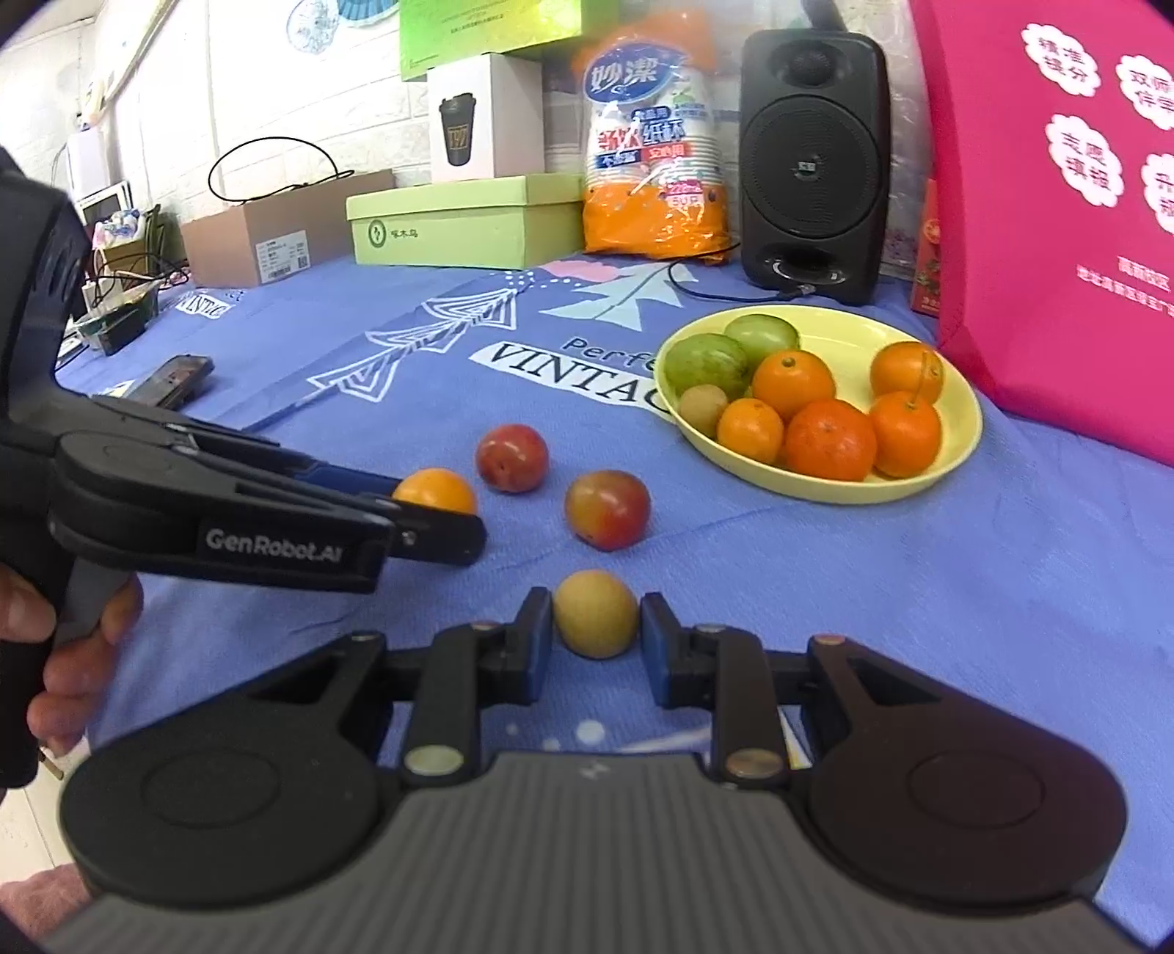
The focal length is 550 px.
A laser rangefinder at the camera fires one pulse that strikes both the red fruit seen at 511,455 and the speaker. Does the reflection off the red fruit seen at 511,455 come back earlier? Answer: yes
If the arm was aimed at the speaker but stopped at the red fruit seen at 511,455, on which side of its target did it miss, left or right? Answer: left
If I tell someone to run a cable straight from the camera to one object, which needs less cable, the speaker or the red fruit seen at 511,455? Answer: the red fruit
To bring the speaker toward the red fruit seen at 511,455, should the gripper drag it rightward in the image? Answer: no
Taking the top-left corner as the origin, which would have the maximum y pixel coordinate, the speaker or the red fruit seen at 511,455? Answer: the red fruit
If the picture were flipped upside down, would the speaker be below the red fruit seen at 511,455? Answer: yes
